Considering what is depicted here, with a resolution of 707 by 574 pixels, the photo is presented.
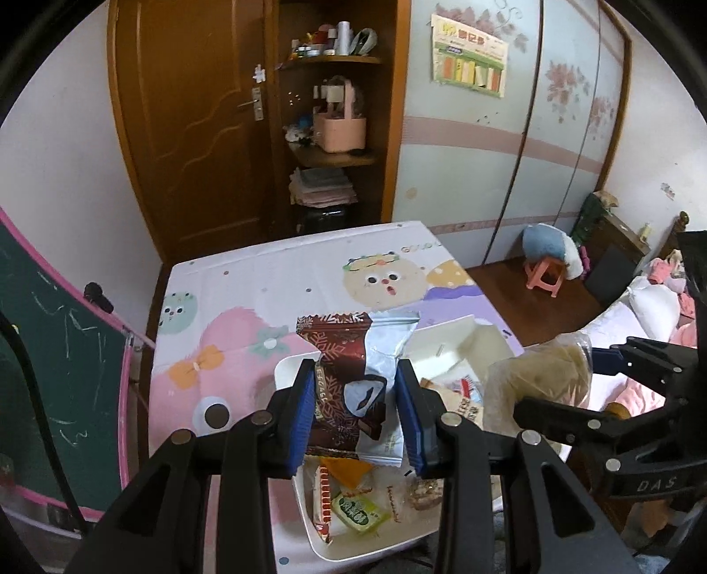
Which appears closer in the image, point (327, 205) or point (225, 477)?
point (225, 477)

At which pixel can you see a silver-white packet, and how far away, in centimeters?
(391, 340), 11.4 centimeters

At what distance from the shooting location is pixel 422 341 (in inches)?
14.92

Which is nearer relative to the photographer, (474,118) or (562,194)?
(474,118)

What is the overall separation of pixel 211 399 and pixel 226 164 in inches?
53.78

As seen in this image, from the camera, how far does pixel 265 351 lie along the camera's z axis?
0.42m

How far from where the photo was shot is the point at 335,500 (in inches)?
10.17

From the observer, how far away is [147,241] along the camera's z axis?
1.28 meters

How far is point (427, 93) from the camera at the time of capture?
755mm

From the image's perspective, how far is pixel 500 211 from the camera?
1.33m

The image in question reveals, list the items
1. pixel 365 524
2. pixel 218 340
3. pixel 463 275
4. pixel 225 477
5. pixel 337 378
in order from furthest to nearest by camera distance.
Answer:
pixel 463 275 → pixel 218 340 → pixel 365 524 → pixel 337 378 → pixel 225 477

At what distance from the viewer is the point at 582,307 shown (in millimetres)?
1416

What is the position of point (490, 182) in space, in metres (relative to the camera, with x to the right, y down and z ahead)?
(0.703, -0.589, 1.153)

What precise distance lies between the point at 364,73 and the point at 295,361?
42.17 inches

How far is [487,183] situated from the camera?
3.777ft

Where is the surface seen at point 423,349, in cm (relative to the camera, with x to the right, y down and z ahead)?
(10.9, 7.5, 39.4)

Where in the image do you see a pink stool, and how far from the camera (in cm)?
[546,273], 150.2 cm

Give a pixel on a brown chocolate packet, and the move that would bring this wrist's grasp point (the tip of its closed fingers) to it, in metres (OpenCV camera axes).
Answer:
(332, 353), offset (-0.008, -0.012, -0.020)

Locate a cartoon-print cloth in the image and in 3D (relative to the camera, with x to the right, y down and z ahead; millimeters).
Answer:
[247,287], at (-211, -23, 523)

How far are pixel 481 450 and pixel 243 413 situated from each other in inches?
14.57

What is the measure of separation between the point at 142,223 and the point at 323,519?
172.0 cm

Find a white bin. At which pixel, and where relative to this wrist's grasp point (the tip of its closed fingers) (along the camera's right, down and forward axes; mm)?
(285, 370), offset (-82, 54, 193)
